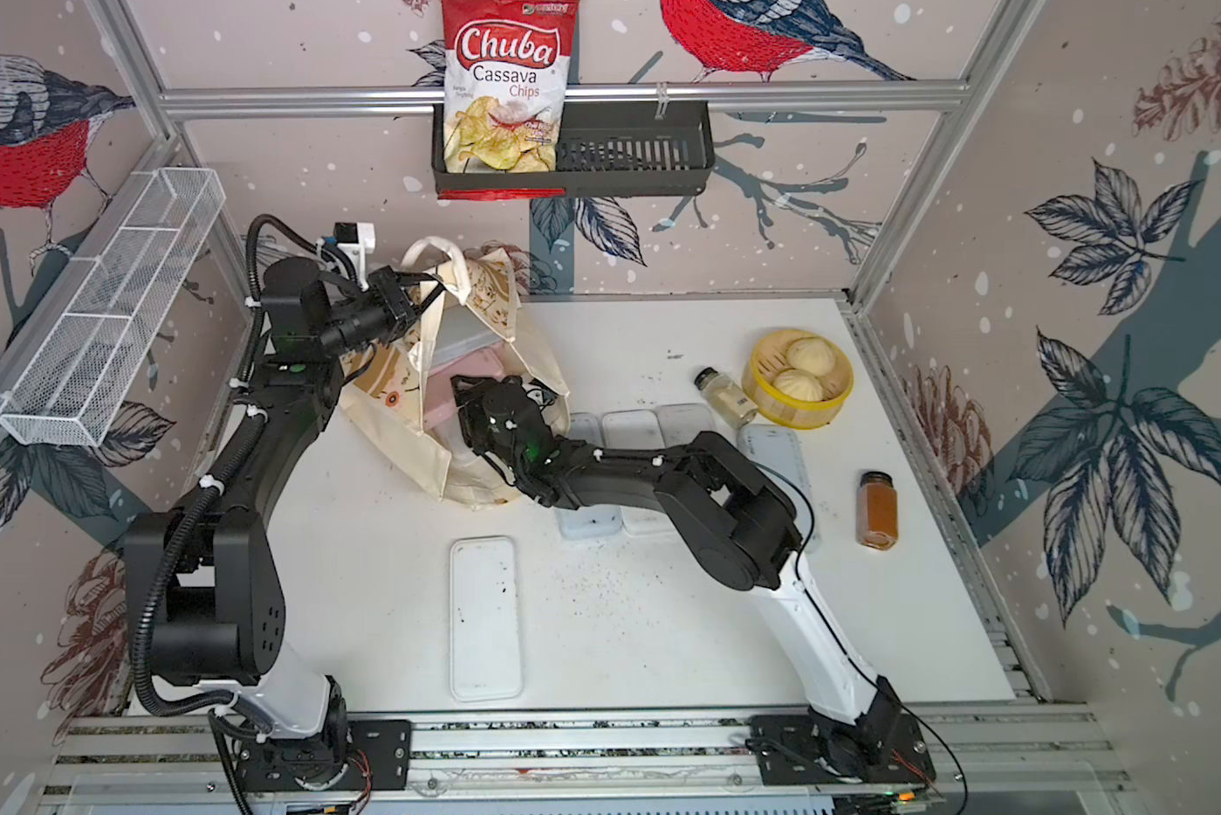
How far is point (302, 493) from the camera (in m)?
0.972
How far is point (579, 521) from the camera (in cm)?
90.4
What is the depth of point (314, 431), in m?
0.629
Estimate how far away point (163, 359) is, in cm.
97.2
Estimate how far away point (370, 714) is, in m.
0.787
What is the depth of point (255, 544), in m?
0.455
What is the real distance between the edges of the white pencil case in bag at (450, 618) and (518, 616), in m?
0.089
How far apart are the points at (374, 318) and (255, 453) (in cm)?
23.8
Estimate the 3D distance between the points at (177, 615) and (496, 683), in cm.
43.6
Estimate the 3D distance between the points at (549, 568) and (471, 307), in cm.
38.6
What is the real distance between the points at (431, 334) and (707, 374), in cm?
51.1
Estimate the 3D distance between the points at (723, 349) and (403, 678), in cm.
74.3
